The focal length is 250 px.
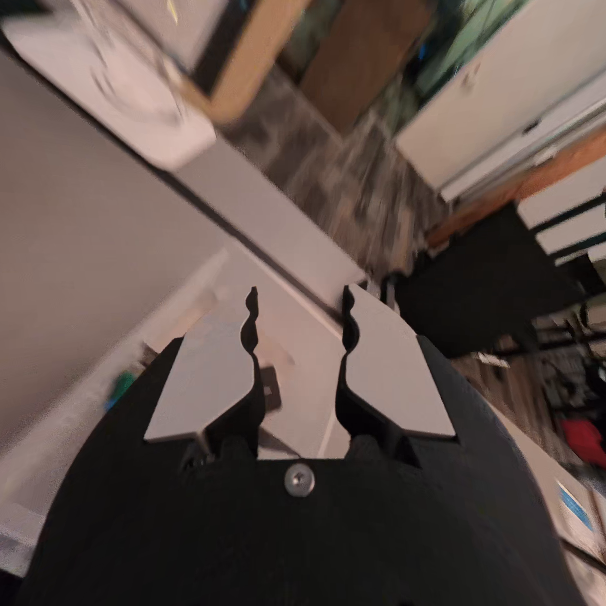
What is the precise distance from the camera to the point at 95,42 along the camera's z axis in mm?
388

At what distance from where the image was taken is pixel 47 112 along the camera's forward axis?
0.319 m

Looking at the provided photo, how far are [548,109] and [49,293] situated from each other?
4371mm

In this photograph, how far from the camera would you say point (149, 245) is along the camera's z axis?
33.8cm

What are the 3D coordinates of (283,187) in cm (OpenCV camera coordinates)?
(-13.0, -77.6, 170.0)

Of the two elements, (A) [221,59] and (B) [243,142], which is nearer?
(A) [221,59]

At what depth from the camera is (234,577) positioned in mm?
39

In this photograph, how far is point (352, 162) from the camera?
244.0cm

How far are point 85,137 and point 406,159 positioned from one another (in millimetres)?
3959

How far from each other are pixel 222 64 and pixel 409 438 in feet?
1.231

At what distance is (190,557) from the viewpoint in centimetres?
4.1

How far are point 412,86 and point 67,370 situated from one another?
640.3 centimetres

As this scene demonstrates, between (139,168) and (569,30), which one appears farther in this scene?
(569,30)

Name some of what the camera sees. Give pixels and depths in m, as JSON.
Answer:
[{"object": "small grey plate", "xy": [270, 388], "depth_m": 0.344}]

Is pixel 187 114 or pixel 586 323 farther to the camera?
pixel 586 323

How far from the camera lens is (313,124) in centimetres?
226.2

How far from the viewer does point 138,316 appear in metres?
0.303

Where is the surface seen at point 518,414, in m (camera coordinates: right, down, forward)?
(2.149, 1.118, 2.540)
